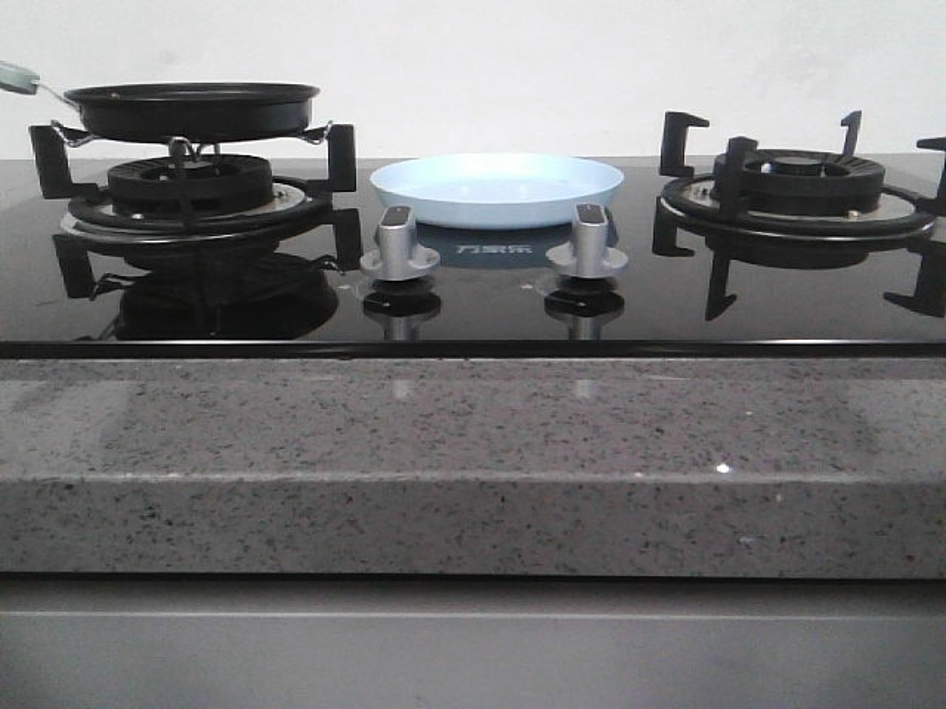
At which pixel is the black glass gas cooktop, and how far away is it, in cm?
(492, 294), 84.9 cm
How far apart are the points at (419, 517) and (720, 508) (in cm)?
9.8
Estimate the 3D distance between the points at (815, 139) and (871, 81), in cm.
7.6
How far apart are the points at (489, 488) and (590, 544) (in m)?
0.04
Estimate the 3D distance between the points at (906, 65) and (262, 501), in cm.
79.8
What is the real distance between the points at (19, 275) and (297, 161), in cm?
36.5
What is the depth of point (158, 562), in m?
0.25
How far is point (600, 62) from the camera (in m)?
0.75
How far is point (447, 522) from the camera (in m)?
0.24
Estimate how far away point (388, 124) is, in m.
0.78
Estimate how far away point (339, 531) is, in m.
0.24
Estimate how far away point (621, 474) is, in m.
0.23
